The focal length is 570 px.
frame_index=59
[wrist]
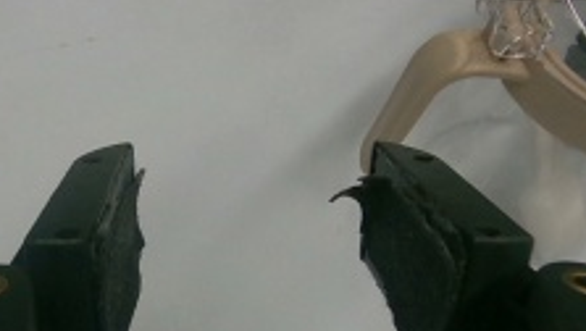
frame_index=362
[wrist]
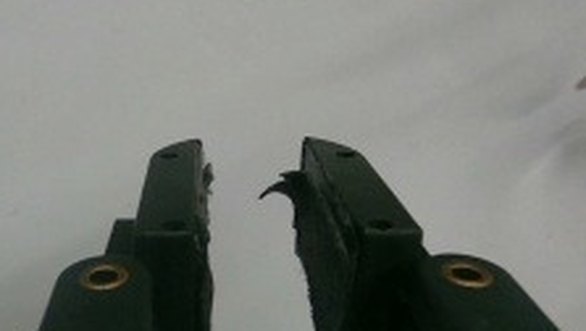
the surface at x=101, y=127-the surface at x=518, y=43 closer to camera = surface at x=101, y=127
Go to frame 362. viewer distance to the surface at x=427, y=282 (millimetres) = 72
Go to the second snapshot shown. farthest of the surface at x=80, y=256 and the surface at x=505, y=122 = surface at x=505, y=122
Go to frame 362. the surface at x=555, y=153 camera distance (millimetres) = 269
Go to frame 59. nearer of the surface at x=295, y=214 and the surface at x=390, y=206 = surface at x=390, y=206
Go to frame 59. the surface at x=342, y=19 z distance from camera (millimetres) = 325
